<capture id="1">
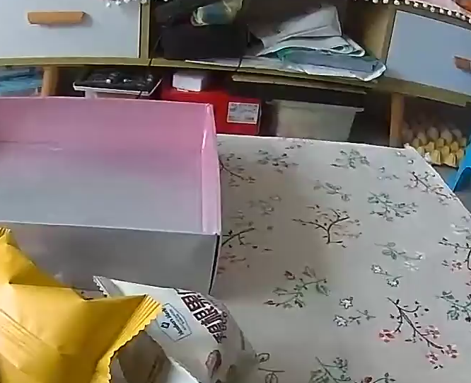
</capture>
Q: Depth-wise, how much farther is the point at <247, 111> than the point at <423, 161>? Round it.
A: 68 cm
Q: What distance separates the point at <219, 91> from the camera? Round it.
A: 118 cm
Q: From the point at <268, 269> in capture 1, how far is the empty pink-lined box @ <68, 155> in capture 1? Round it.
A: 21 cm
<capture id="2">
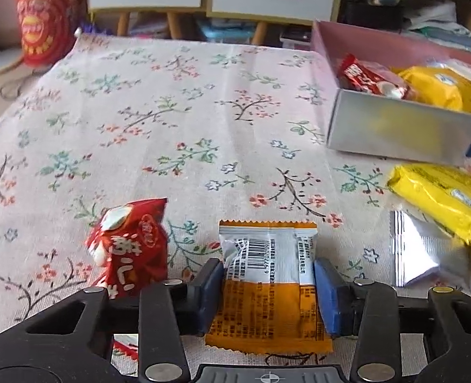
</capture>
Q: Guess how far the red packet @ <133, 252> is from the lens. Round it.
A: 14 cm
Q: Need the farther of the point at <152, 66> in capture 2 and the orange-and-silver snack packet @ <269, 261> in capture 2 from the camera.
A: The point at <152, 66> in capture 2
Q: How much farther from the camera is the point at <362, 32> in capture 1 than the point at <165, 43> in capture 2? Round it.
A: 82 cm
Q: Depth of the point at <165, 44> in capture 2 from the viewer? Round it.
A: 40 cm
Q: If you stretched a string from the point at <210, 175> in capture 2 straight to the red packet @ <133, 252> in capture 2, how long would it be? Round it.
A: 10 cm
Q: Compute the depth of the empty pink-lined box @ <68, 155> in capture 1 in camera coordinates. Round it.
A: 43 cm
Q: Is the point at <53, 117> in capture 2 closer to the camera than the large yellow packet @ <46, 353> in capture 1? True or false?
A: False
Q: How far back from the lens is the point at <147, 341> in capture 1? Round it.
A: 19 cm
